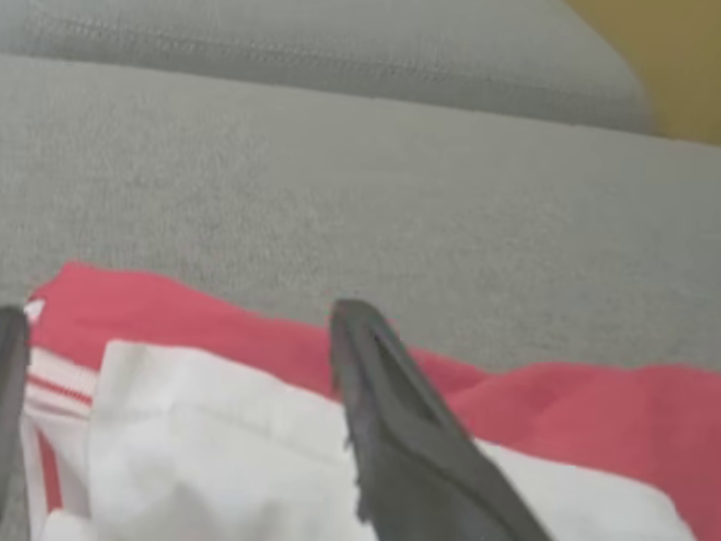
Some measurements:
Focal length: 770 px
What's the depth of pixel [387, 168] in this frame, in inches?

13.8 in

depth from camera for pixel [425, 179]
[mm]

351 mm

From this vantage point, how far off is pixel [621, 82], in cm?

70.3 cm

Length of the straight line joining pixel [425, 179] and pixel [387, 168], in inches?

0.7 in

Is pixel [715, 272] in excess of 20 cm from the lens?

yes

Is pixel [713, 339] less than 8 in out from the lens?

no

